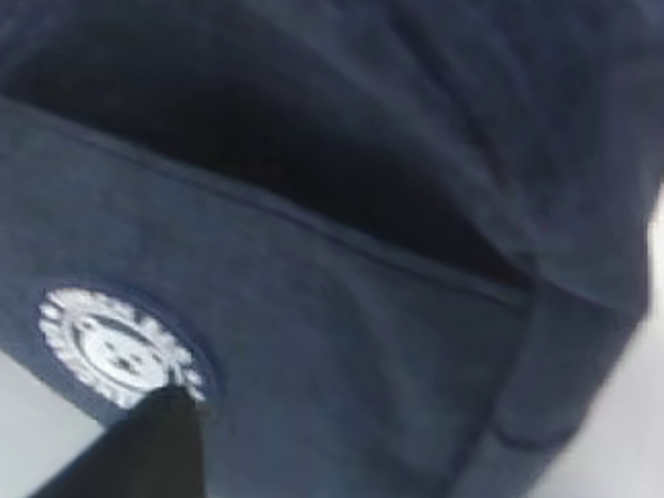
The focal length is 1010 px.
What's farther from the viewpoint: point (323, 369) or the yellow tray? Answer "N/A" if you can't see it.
N/A
